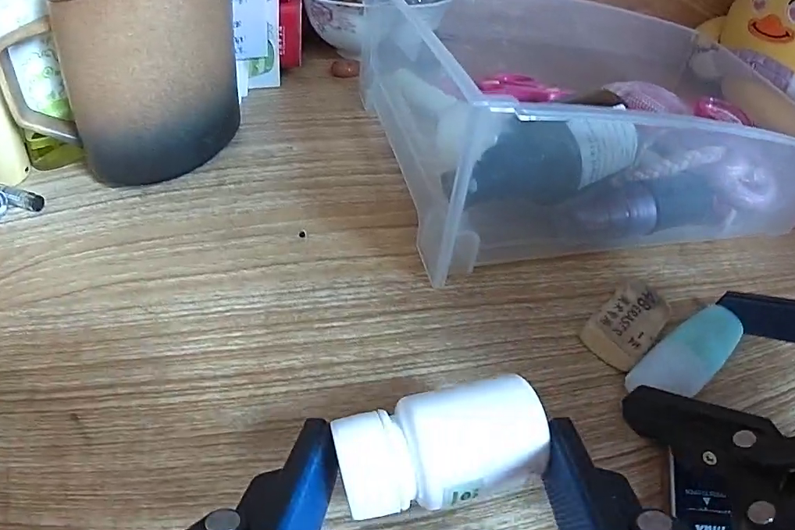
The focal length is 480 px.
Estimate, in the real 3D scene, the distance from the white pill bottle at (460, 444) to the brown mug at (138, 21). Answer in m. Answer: 0.189 m
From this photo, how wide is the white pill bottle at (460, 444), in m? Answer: 0.027 m
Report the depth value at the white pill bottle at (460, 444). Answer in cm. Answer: 10.1 cm
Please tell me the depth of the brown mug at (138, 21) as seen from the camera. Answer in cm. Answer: 13.4 cm
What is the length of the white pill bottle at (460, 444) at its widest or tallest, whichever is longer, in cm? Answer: 4.8 cm
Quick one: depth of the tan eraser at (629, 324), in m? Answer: 0.172 m
